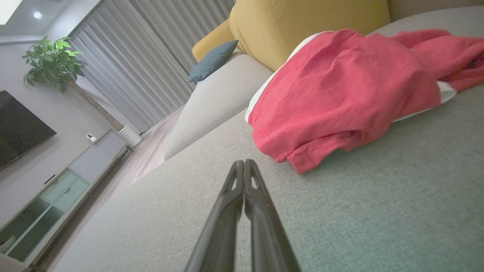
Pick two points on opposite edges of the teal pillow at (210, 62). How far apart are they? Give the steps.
Actual size ≈ 54.9 cm
Edges: (192, 81), (233, 40)
Size in pixels = sqrt((233 - 192)^2 + (81 - 40)^2) = 58 px
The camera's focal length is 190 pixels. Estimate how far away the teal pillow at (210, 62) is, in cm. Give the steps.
Depth = focal length * actual size / size in pixels = 190 * 54.9 / 58 = 179.8 cm
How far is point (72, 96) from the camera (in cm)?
294.5
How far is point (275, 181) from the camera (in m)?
0.215
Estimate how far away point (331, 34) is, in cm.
21.7
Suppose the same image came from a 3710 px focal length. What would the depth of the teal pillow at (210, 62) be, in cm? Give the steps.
Depth = focal length * actual size / size in pixels = 3710 * 54.9 / 58 = 3511.7 cm
